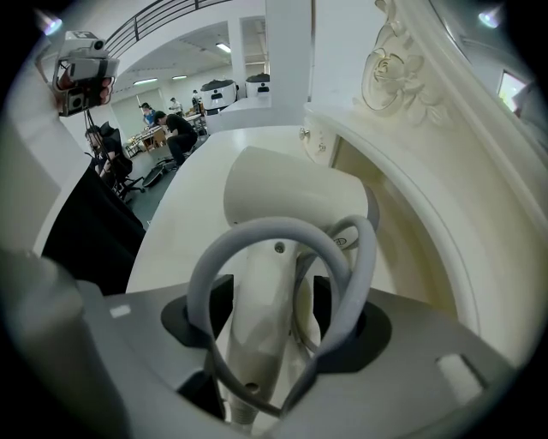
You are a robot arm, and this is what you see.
Question: In terms of depth, which comes first from the camera: the point at (324,219) or the point at (171,124)?
Answer: the point at (324,219)

Question: From where this photo was taken, how far away is the point at (227,145) (inches)?
Answer: about 12.6 in

Question: is the point at (301,311) closer than 2.4 in to the camera
(yes/no)
Answer: no

Question: Could you estimate how far the point at (240,190) is from the camera (inches)?
Answer: about 3.1 in

Question: Any idea how far the point at (240,190) is from the point at (171,124) (inches)?
Answer: about 94.6 in

